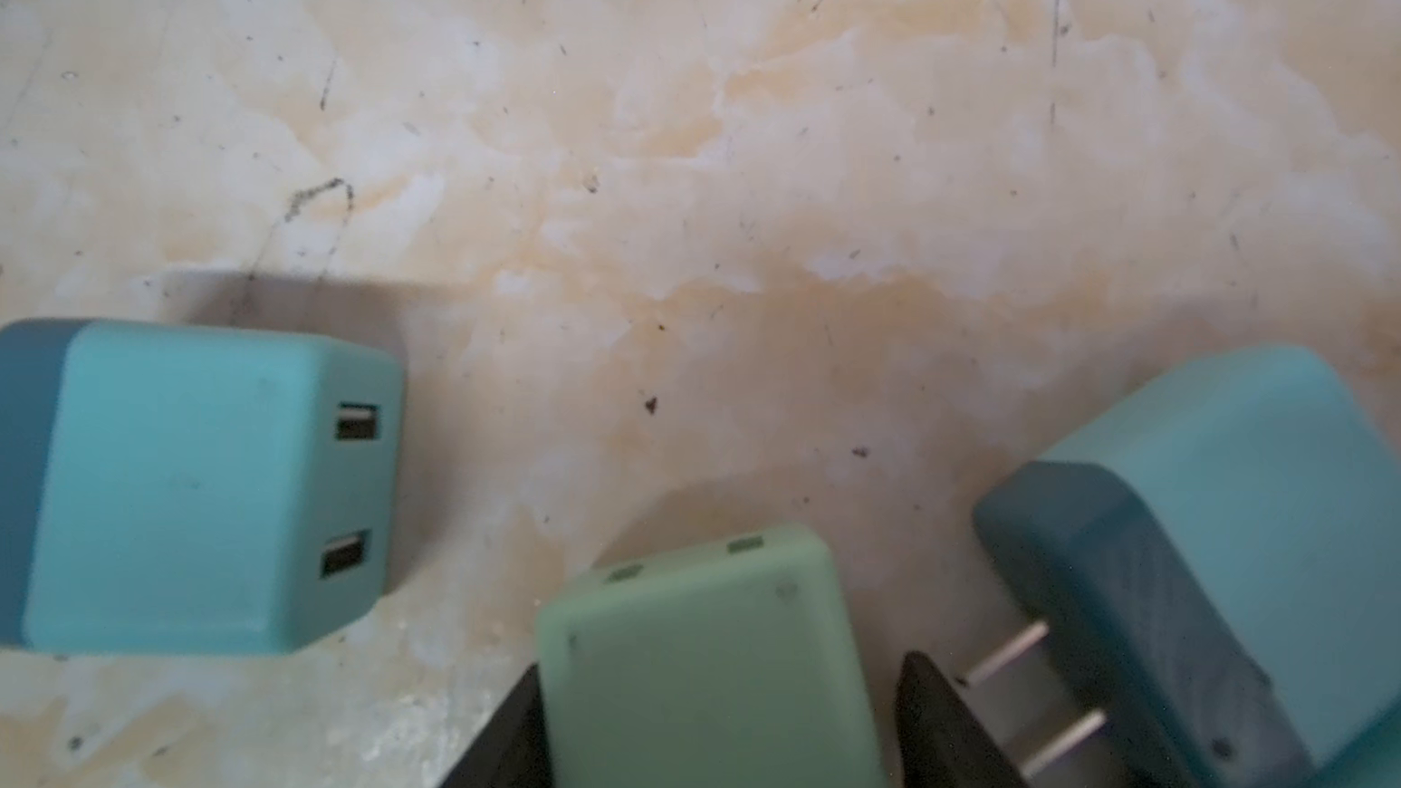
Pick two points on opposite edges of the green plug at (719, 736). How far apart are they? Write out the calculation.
Physical span ≈ 4.0 cm
Edge pixels: (551, 759), (873, 715)
Span in pixels = √((873 − 551)² + (759 − 715)²) = 325 px
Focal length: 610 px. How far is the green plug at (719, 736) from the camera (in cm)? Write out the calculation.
Depth = focal length × physical span ÷ span in pixels = 610 × 4.0 ÷ 325 = 7.5 cm
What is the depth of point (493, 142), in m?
0.110
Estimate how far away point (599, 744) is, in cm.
7.4
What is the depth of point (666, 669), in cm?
7.5
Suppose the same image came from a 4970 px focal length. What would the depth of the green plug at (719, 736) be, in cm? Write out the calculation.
Depth = focal length × physical span ÷ span in pixels = 4970 × 4.0 ÷ 325 = 61.2 cm
